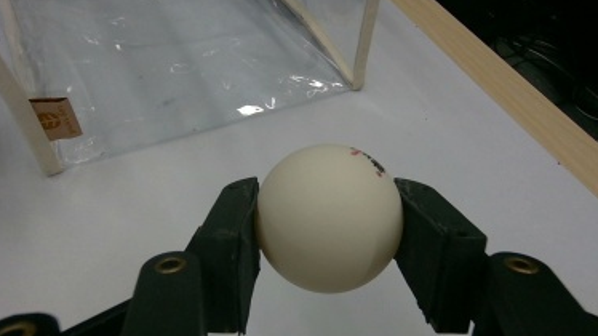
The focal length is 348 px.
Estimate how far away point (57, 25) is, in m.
0.298
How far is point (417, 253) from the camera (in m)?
0.081
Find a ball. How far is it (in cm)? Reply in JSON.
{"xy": [327, 218], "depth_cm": 7.8}
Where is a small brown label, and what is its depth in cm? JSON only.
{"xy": [57, 120], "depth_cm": 19.5}
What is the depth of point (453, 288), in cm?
7.3
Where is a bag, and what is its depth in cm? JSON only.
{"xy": [174, 66], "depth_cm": 29.1}
